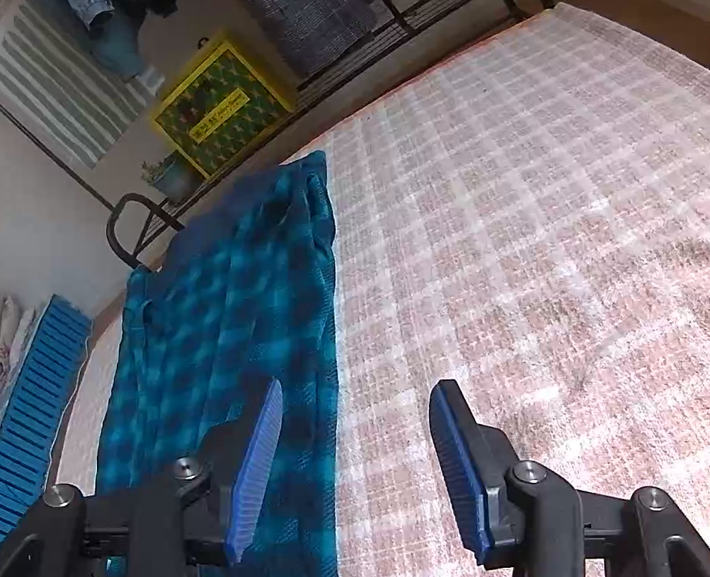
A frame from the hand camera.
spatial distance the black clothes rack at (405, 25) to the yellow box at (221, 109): 532 mm
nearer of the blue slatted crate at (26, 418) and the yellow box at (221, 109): the yellow box
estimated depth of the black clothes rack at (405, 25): 988 mm
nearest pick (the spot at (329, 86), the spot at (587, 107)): the spot at (587, 107)
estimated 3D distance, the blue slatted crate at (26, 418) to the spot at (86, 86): 1555 mm
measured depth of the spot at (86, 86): 965 mm
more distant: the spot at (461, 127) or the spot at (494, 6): the spot at (494, 6)
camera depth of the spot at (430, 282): 335 mm
